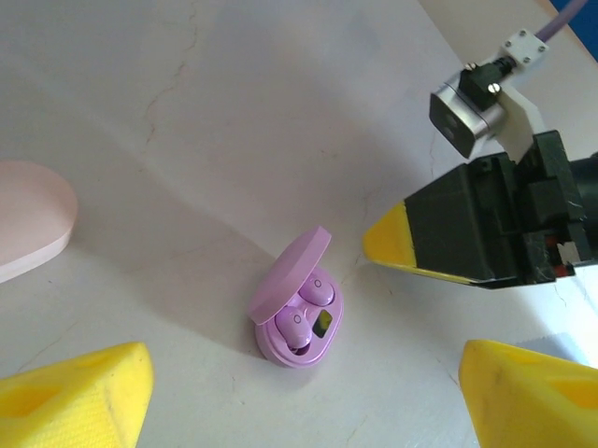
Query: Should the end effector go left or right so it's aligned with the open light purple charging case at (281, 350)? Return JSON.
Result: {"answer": "left"}
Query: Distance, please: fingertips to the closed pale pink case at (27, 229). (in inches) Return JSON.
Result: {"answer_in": 4.5}
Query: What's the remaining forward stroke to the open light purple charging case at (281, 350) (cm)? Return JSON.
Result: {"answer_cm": 6.2}
